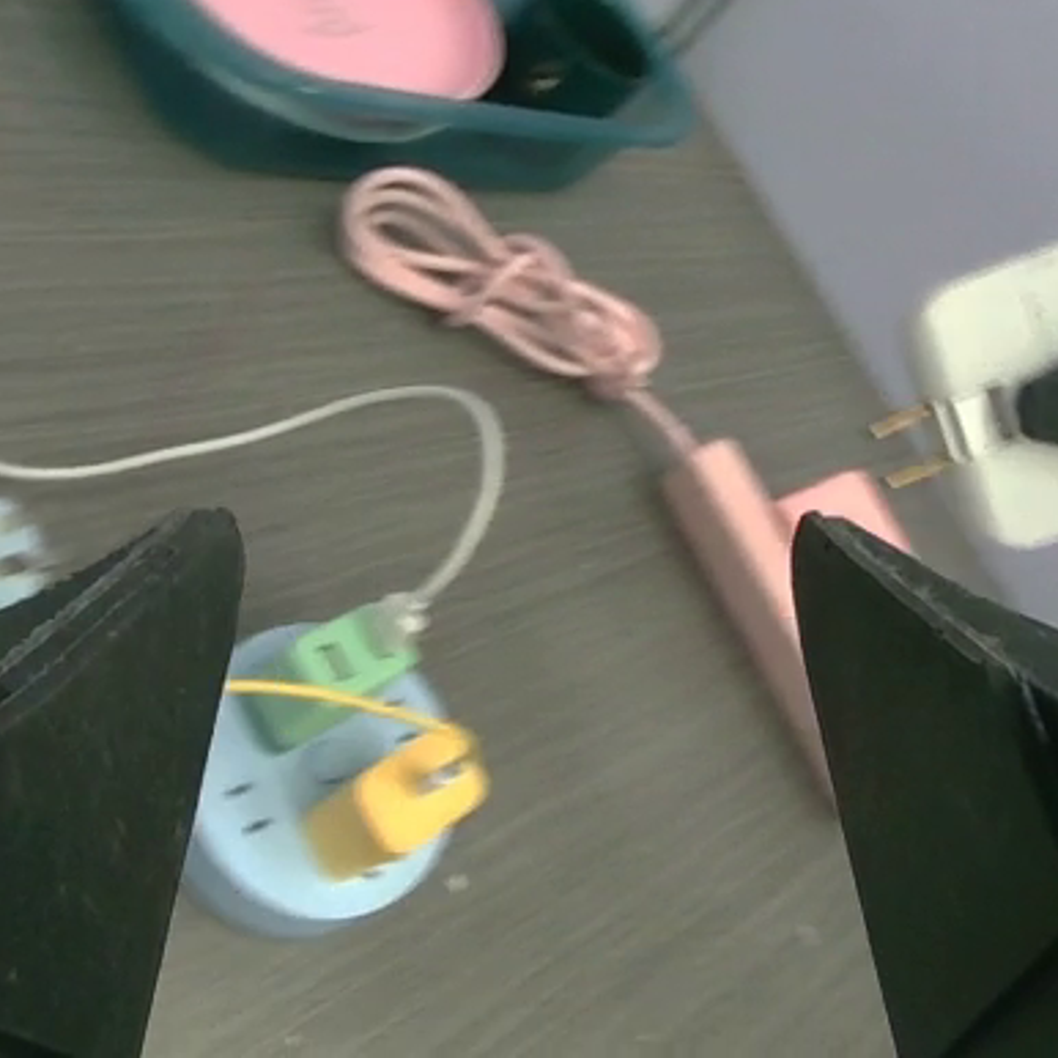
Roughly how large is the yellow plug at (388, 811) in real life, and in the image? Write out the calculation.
Physical size ≈ 5.8 cm
Edges: (317, 856), (475, 757)
Size in the image = √((475 − 317)² + (856 − 757)²) = 186 px
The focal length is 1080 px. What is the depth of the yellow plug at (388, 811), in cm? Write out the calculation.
Depth = focal length × physical size / size in the image = 1080 × 5.8 / 186 = 33.7 cm
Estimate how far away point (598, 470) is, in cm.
57.0
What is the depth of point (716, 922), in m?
0.46
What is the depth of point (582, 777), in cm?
45.8
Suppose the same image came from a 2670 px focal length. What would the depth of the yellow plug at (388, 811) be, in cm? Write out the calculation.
Depth = focal length × physical size / size in the image = 2670 × 5.8 / 186 = 83.3 cm
